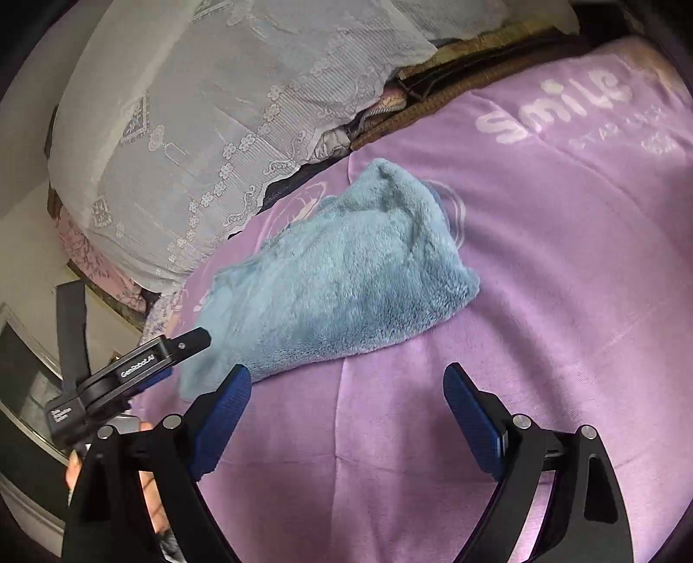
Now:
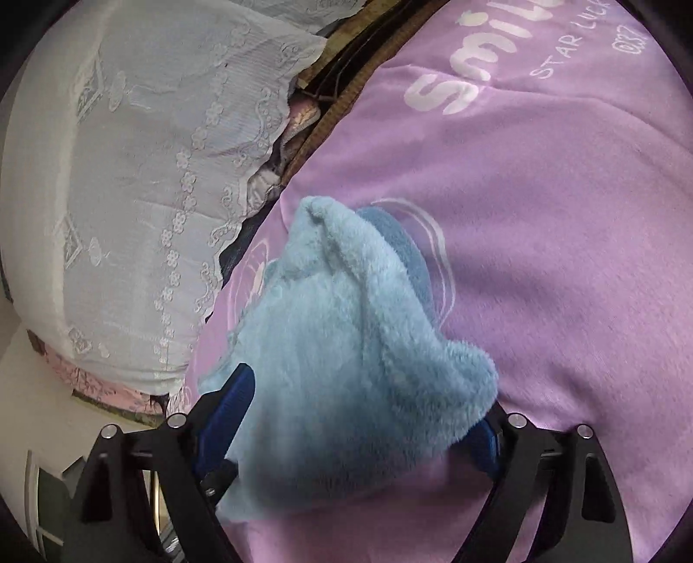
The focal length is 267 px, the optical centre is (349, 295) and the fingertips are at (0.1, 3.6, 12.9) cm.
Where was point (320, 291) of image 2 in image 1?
[377, 216]
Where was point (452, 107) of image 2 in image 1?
[504, 138]
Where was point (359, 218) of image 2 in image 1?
[421, 184]
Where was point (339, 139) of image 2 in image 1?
[416, 130]
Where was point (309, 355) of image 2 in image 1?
[360, 246]
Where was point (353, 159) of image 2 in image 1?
[420, 147]
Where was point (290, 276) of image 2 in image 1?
[347, 207]
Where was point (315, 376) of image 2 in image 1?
[364, 256]
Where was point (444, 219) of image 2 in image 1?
[470, 204]
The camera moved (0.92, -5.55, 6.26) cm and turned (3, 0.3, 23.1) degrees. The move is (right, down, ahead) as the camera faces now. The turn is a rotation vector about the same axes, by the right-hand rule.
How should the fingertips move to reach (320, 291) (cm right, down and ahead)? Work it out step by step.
In image 1: (377, 216)
Lens distortion: small
Without the rotation = (377, 216) rotated by (-3, -0.3, -23.1) degrees = (345, 226)
Disparity in y = 226 - 291 = -65 px
Pixels from centre = 226 - 295 = -69 px
Depth = (focal length * move down - pixels from centre * move ahead) / disparity = (267 * (-5.55) - (-69) * 6.26) / (-65) = (-1481.85 - (-431.94)) / (-65) = -1049.91 / (-65) = 16.2 cm
Right of the camera = (x - centre x) * depth / focal length = (320 - 349) * 16.2 / 267 = -1.8 cm
Down from the camera = (y - centre y) * depth / focal length = (291 - 295) * 16.2 / 267 = -0.2 cm
Offset = (right, down, depth) - fingertips = (-1.8, -0.2, 16.2) - (0.1, 3.6, 12.9) = (-1.9, -3.8, 3.3) cm
Between the fingers? no
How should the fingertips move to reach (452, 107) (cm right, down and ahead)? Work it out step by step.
In image 1: (504, 138)
Lens distortion: too large to triangulate
Estimated depth: about 14.1 cm
Right of the camera: about 7.2 cm
Down from the camera: about -13.1 cm
Offset = (right, down, depth) - fingertips = (7.2, -13.1, 14.1) - (0.1, 3.6, 12.9) = (7.1, -16.7, 1.2) cm
Between the fingers? no
